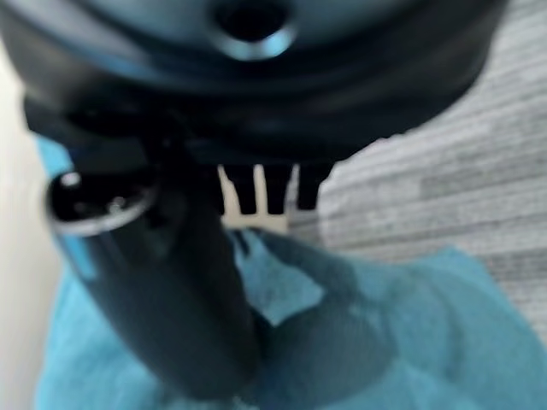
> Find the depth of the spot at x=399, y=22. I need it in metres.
About 0.043 metres
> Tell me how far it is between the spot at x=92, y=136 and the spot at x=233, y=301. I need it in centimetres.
About 5.8 centimetres
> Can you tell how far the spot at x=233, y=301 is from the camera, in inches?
About 3.2 inches
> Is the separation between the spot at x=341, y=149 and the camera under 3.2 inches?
Yep
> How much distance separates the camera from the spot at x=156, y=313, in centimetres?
About 6.4 centimetres
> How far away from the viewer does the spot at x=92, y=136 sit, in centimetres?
About 5.0 centimetres
